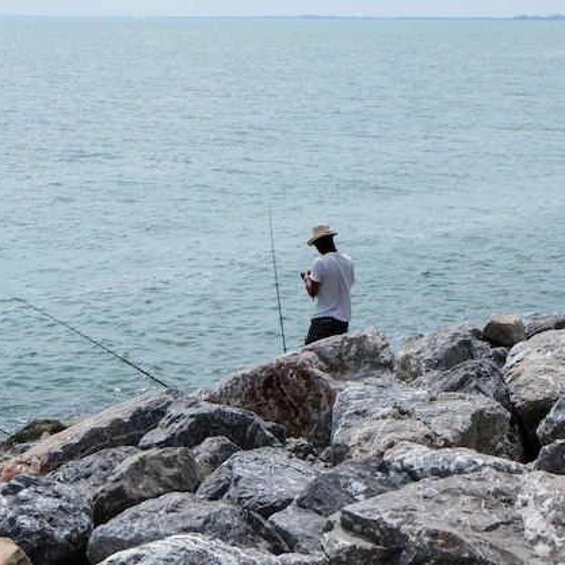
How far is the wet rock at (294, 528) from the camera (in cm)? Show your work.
Edge pixels: (267, 521), (327, 521)
Actual span ≈ 25.1 cm
Span in the image = 327 − 267 = 60 px
Focal length ≈ 1200 px
Depth = focal length × actual span ÷ span in the image = 1200 × 25.1 ÷ 60 = 502.0 cm
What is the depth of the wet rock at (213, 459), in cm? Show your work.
Edge pixels: (202, 476), (238, 446)
Actual span ≈ 25.7 cm
Span in the image = √((238 − 202)² + (476 − 446)²) = 47 px
Depth = focal length × actual span ÷ span in the image = 1200 × 25.7 ÷ 47 = 656.2 cm
